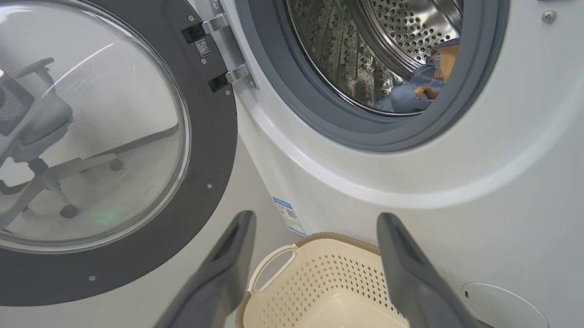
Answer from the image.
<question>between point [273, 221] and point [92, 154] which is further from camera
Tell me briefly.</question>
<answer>In this photo, of point [273, 221] and point [92, 154], the more distant one is point [273, 221].</answer>
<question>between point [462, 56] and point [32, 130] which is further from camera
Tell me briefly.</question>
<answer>In this photo, of point [462, 56] and point [32, 130], the more distant one is point [32, 130].</answer>
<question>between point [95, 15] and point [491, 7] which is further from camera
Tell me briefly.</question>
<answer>In this photo, of point [95, 15] and point [491, 7], the more distant one is point [95, 15].</answer>
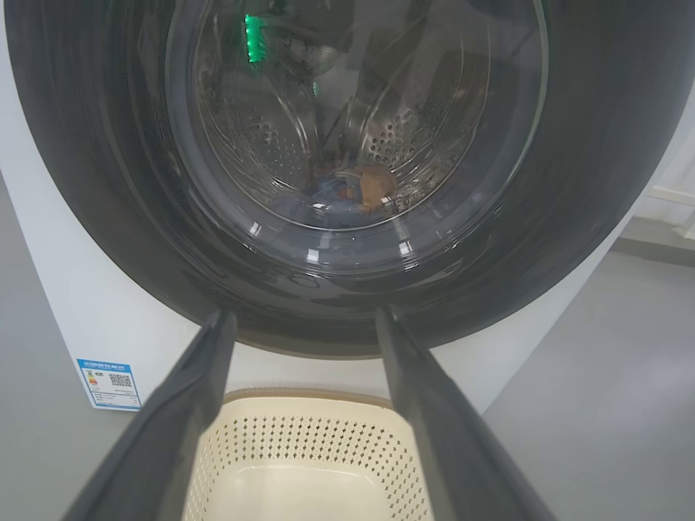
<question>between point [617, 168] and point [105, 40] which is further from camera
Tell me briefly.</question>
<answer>In this photo, of point [617, 168] and point [105, 40], the more distant one is point [617, 168].</answer>
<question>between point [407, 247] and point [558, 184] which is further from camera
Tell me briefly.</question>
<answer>In this photo, of point [407, 247] and point [558, 184], the more distant one is point [407, 247].</answer>
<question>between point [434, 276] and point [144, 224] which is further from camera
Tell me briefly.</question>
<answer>In this photo, of point [434, 276] and point [144, 224], the more distant one is point [434, 276].</answer>
